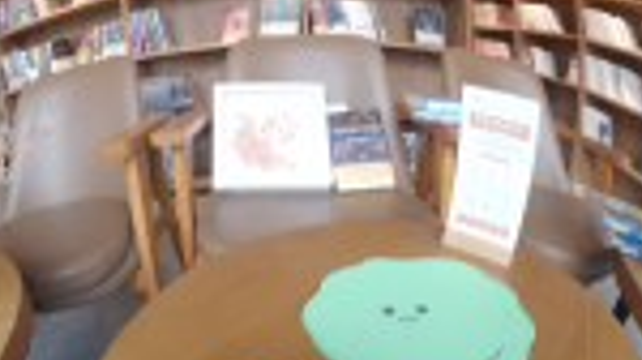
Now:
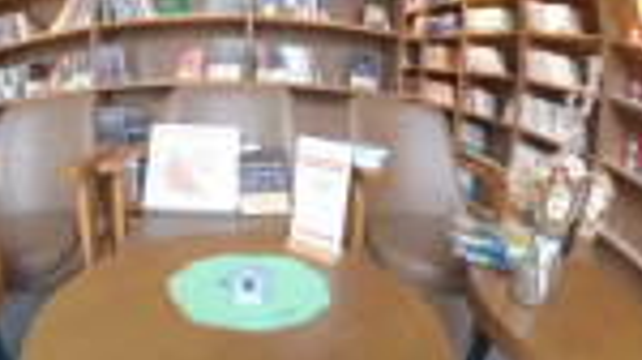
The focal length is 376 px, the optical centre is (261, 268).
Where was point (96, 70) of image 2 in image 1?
[130, 39]
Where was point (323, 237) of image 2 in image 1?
[493, 229]
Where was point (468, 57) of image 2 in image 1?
[522, 15]
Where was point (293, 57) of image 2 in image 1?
[353, 12]
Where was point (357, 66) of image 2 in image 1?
[421, 21]
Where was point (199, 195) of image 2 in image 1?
[281, 168]
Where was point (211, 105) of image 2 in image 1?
[283, 59]
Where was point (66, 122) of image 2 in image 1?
[103, 90]
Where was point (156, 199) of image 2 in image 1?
[227, 176]
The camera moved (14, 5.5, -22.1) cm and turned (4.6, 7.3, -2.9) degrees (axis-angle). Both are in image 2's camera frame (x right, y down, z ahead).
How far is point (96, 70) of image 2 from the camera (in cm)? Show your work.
In image 1: (130, 39)
Lens distortion: too large to triangulate
Depth: about 177.2 cm
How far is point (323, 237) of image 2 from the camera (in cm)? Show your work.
In image 1: (493, 229)
Lens distortion: too large to triangulate
Depth: about 68.6 cm
